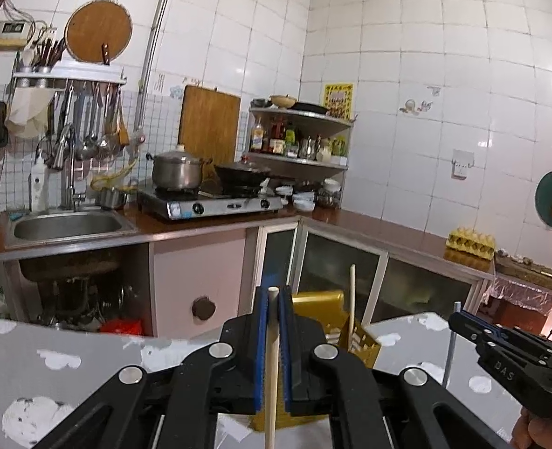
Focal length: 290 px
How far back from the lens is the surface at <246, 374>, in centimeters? 7.1
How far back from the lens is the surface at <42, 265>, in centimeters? 74.4
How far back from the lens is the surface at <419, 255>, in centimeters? 122.0
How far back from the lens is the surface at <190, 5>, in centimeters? 131.8
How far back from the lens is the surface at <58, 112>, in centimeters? 97.4
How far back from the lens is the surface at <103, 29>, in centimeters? 99.7
